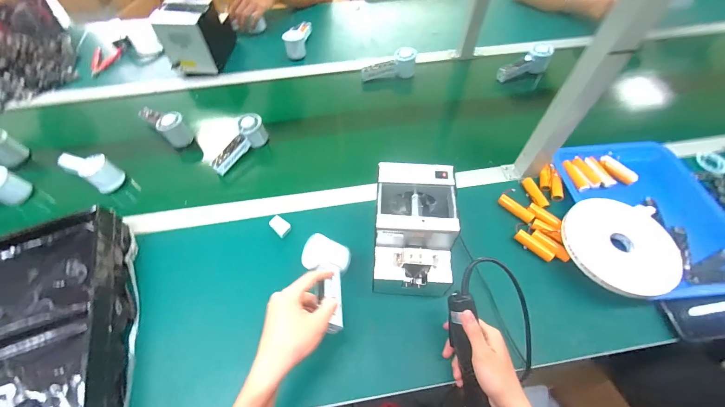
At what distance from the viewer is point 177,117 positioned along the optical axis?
718mm

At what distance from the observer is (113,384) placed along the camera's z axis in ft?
1.50

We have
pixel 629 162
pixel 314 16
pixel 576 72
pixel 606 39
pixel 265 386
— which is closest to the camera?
pixel 265 386

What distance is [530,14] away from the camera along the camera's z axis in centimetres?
108.8

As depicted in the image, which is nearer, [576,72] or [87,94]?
[576,72]

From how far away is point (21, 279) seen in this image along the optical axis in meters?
0.53

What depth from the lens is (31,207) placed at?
68.8 cm

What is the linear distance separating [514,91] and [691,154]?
0.44 m

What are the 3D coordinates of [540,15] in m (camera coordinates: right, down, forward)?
(0.613, -0.647, 1.063)

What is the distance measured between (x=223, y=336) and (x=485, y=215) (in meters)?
0.55

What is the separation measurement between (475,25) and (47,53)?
48.00 inches

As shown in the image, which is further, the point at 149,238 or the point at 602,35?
the point at 149,238

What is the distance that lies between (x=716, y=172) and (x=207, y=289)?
3.540 ft

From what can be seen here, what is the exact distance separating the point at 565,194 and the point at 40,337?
96.5 centimetres

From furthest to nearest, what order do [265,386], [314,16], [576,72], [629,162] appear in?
[314,16] > [629,162] > [576,72] > [265,386]

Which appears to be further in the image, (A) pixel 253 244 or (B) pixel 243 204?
(B) pixel 243 204

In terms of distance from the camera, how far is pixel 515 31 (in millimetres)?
1143

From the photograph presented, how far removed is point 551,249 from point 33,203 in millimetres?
1090

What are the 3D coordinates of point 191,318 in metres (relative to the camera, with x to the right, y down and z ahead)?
(-0.304, 0.205, 0.551)

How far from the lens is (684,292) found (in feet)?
1.78

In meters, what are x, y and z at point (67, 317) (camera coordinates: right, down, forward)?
(-0.483, 0.187, 0.506)

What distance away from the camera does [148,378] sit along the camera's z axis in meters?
0.49

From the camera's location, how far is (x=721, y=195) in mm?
633
